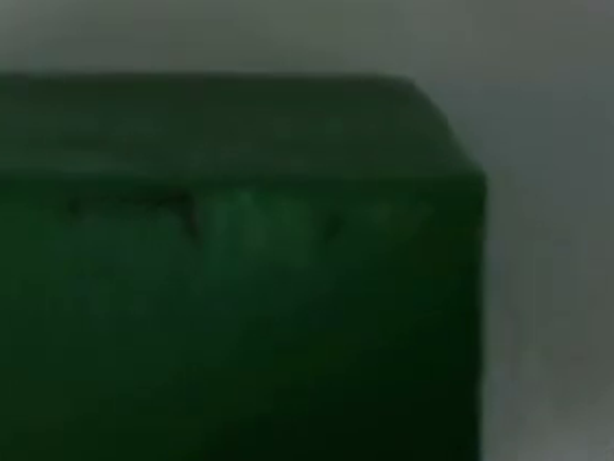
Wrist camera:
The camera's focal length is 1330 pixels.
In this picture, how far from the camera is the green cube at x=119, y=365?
It's about 0.087 meters away.
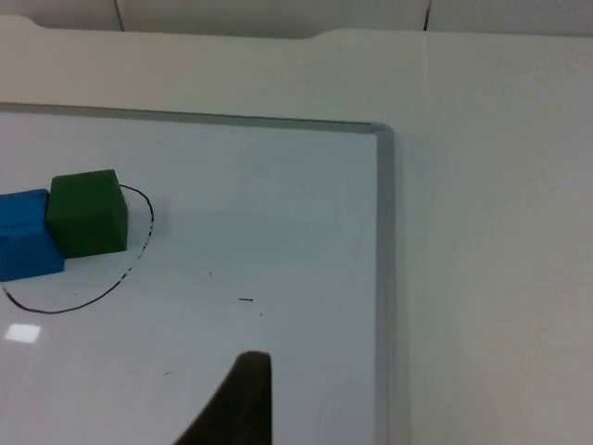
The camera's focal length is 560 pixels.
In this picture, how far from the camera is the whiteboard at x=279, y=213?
It's about 0.498 meters away.
